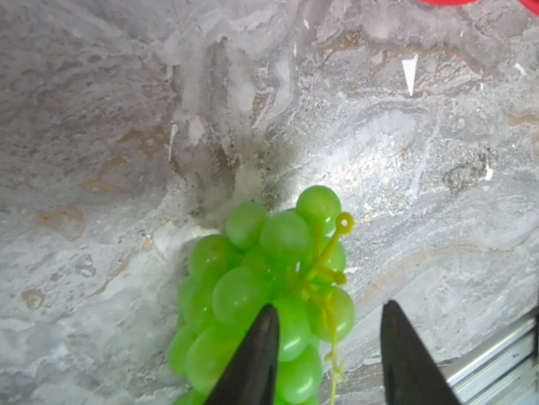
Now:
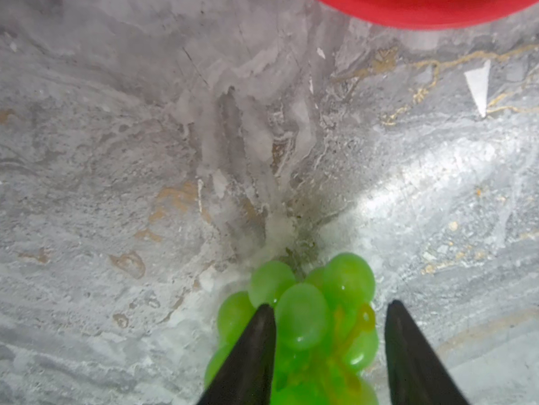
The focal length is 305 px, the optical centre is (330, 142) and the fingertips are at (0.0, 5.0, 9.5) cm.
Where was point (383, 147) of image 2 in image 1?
[344, 111]
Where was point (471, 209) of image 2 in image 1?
[398, 167]
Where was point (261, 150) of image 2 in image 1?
[243, 102]
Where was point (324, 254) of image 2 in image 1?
[285, 205]
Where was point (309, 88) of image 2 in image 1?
[293, 52]
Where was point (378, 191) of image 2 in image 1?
[336, 148]
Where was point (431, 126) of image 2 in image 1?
[378, 97]
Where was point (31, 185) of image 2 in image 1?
out of view
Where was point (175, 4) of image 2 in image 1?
out of view
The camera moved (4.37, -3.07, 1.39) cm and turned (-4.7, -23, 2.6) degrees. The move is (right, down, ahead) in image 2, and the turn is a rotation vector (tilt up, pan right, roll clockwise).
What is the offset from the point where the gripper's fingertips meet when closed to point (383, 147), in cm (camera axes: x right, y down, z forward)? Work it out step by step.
In image 1: (344, 111)
Lens distortion: small
With the camera's turn undone = (344, 111) rotated by (4.7, 23, -2.6) degrees = (475, 77)
Shift in x = 475 − 383 = 92 px
Pixels from centre = 475 − 330 = 145 px
Depth = (focal length × move right − pixels from centre × move ahead) ÷ shift = (305 × 4.37 − 145 × 1.39) ÷ 92 = (1332.85 − 201.55) ÷ 92 = 1131.3 ÷ 92 = 12.3 cm
Right of the camera = (x − centre x) × depth ÷ focal length = (383 − 330) × 12.3 ÷ 305 = 2.1 cm
Down from the camera = (y − centre y) × depth ÷ focal length = (147 − 142) × 12.3 ÷ 305 = 0.2 cm
From the fingertips = (right, down, depth) − fingertips = (2.1, 0.2, 12.3) − (0.0, 5.0, 9.5) = (2.1, -4.8, 2.8) cm
Between the fingers? no
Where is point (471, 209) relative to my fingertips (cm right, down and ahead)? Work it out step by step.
In image 1: (398, 167)
Lens distortion: small
With the camera's turn undone = (398, 167) rotated by (4.7, 23, -2.6) degrees = (548, 137)
Shift in x = 548 − 471 = 77 px
Pixels from centre = 548 − 330 = 218 px
Depth = (focal length × move right − pixels from centre × move ahead) ÷ shift = (305 × 4.37 − 218 × 1.39) ÷ 77 = (1332.85 − 303.02) ÷ 77 = 1029.83 ÷ 77 = 13.4 cm
Right of the camera = (x − centre x) × depth ÷ focal length = (471 − 330) × 13.4 ÷ 305 = 6.2 cm
Down from the camera = (y − centre y) × depth ÷ focal length = (209 − 142) × 13.4 ÷ 305 = 2.9 cm
From the fingertips = (right, down, depth) − fingertips = (6.2, 2.9, 13.4) − (0.0, 5.0, 9.5) = (6.2, -2.1, 3.9) cm
Between the fingers? no
